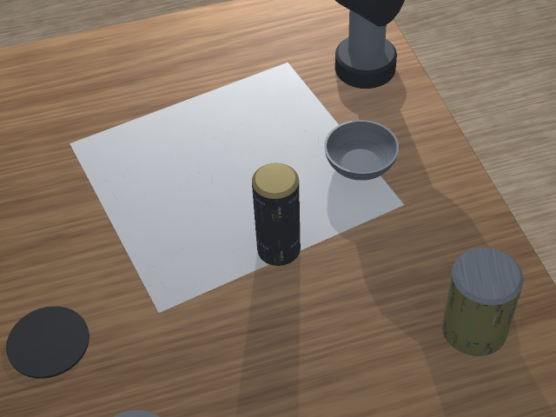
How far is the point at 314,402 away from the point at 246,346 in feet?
0.342

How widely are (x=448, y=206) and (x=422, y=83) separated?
9.08 inches

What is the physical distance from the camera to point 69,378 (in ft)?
3.301

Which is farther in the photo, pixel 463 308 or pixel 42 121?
pixel 42 121

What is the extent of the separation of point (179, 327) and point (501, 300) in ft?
1.202

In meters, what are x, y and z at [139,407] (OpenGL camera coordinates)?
(-0.150, -0.216, -0.980)

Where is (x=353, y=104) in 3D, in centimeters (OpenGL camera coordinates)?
(10.6, 14.7, -127.4)

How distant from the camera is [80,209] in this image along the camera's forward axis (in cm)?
116.5

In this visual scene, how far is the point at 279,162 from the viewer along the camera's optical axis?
3.960 feet

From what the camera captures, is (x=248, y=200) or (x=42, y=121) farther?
(x=42, y=121)

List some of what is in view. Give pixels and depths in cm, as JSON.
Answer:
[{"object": "bowl", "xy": [361, 149], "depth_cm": 121.1}]

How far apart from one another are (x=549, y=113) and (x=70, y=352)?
1890mm

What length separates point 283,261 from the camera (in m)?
1.086

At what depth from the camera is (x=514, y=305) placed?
948 mm

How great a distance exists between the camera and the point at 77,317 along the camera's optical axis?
1053mm

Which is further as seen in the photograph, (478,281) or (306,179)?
(306,179)

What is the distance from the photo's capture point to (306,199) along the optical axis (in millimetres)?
1163

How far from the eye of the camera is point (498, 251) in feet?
3.161
